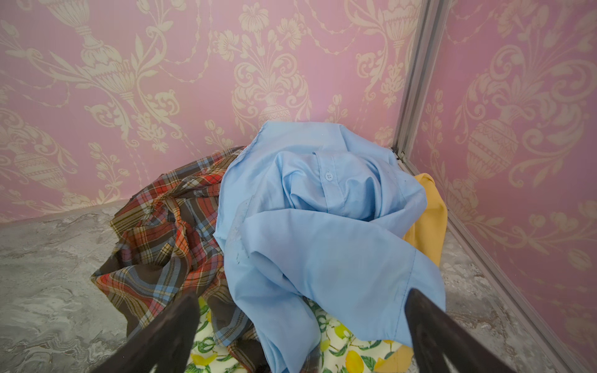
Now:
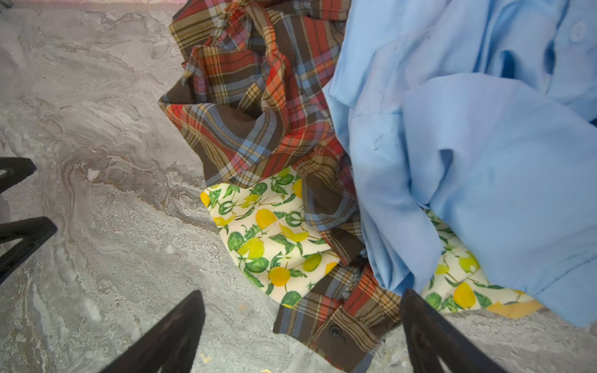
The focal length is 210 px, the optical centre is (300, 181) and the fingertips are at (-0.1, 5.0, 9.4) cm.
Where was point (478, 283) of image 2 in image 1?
[363, 347]
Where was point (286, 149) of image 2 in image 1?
[191, 283]
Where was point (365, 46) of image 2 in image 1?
[233, 205]
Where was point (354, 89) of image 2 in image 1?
[230, 230]
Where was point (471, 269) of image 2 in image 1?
[345, 334]
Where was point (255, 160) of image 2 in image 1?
[168, 299]
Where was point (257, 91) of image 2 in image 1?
[169, 247]
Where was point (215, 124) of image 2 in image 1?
[134, 279]
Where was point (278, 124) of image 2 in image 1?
[182, 266]
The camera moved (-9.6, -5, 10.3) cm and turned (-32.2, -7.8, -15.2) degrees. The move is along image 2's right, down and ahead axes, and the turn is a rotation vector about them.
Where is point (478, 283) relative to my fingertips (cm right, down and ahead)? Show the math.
Same point in image 1: (363, 347)
Lens distortion: small
Corrected for the turn = (363, 347) rotated by (32.2, 7.8, 15.2) degrees = (354, 218)
Disparity in x = 354 - 478 = -124 px
Pixels from centre = 354 - 300 = 54 px
Depth = (focal length · move right - pixels from centre · move ahead) / disparity = (210 · (-9.6) - 54 · 10.3) / (-124) = (-2016 - 556.2) / (-124) = -2572.2 / (-124) = 20.7 cm
Right of the camera ≈ 17.7 cm
Down from the camera ≈ 9.5 cm
From the fingertips = (right, down, depth) - fingertips = (17.7, 9.5, 20.7) - (-0.1, 5.0, 9.4) = (17.8, 4.5, 11.3) cm
Between the fingers? no
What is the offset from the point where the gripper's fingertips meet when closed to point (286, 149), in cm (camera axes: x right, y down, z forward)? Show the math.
Same point in image 1: (191, 283)
Lens distortion: small
Corrected for the turn = (191, 283) rotated by (32.2, 7.8, 15.2) degrees = (226, 133)
Disparity in x = 226 - 286 = -60 px
Pixels from centre = 226 - 300 = -74 px
Depth = (focal length · move right - pixels from centre · move ahead) / disparity = (210 · (-9.6) - (-74) · 10.3) / (-60) = (-2016 - (-762.2)) / (-60) = -1253.8 / (-60) = 20.9 cm
Right of the camera ≈ -1.4 cm
Down from the camera ≈ -3.0 cm
From the fingertips = (right, down, depth) - fingertips = (-1.4, -3.0, 20.9) - (-0.1, 5.0, 9.4) = (-1.3, -8.0, 11.5) cm
Between the fingers? no
